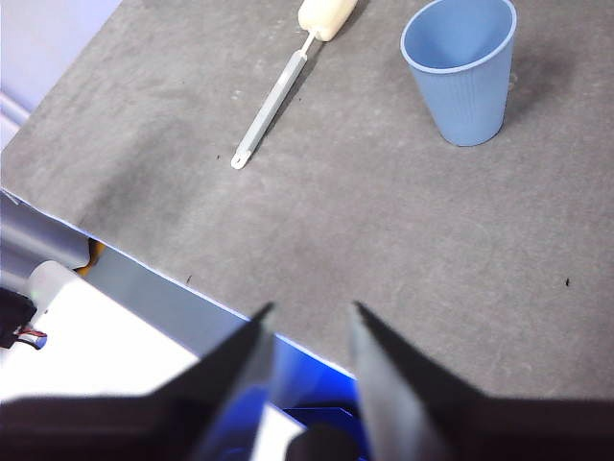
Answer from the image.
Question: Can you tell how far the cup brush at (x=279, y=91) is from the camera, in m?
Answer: 0.522

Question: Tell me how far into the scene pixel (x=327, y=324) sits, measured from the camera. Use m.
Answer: 0.374

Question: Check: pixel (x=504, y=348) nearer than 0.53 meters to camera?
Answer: yes

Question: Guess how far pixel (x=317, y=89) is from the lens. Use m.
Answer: 0.512

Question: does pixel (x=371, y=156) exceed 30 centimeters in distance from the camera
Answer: yes

